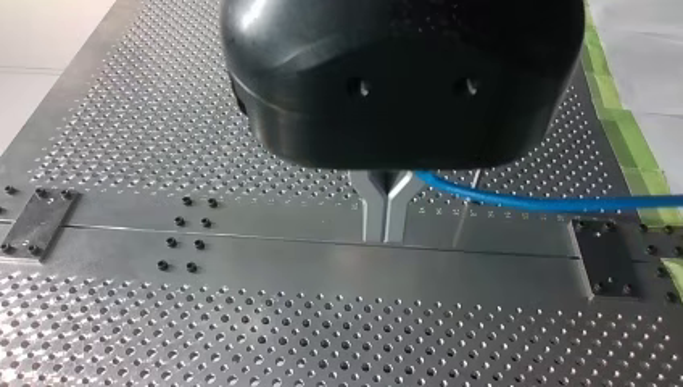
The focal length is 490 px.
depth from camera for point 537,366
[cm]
around 45.6 cm
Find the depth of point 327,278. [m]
around 0.514 m
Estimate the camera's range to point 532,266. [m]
around 0.529 m
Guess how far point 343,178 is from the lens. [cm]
around 60.9 cm
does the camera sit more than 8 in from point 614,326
yes
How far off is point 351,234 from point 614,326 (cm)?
around 28.1 cm
